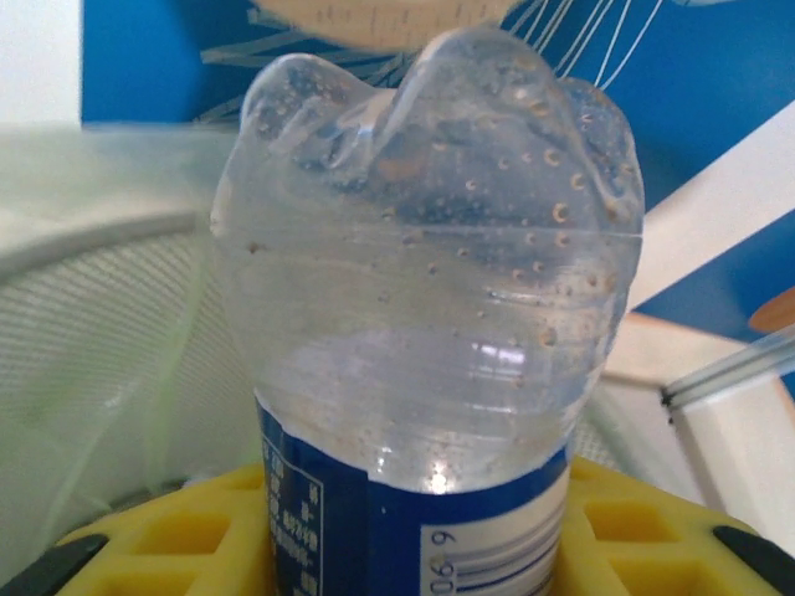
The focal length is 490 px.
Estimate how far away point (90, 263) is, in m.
0.138
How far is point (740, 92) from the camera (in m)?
0.321
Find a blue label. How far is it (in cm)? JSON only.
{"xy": [352, 534], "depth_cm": 5.2}
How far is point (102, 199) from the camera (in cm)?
13.0
